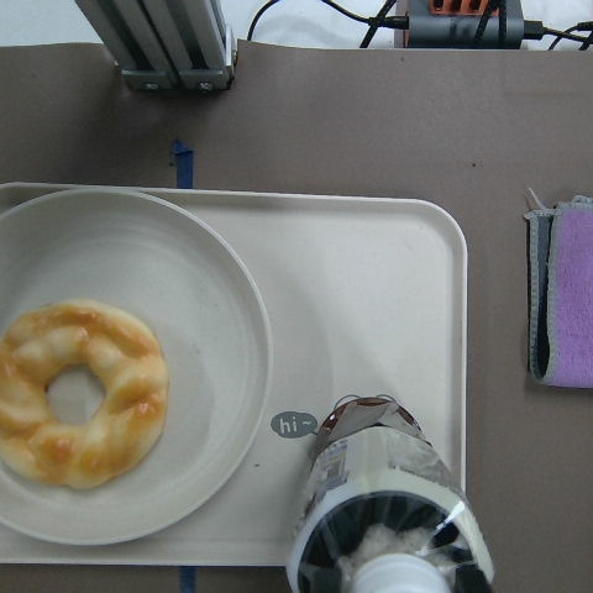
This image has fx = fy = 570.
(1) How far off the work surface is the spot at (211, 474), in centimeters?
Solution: approximately 2.0 cm
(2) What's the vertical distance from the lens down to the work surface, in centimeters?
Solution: approximately 36.0 cm
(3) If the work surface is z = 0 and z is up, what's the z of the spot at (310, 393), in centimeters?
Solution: approximately 0.0 cm
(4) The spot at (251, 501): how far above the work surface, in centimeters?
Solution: approximately 0.0 cm
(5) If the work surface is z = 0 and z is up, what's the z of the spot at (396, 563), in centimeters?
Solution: approximately 18.4 cm
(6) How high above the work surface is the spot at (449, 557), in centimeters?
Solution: approximately 17.2 cm
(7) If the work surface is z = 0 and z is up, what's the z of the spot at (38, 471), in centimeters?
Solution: approximately 2.9 cm
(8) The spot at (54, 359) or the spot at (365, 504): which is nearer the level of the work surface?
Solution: the spot at (54, 359)
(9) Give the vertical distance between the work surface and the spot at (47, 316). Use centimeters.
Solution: approximately 3.2 cm
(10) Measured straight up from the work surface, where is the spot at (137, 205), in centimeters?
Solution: approximately 2.5 cm
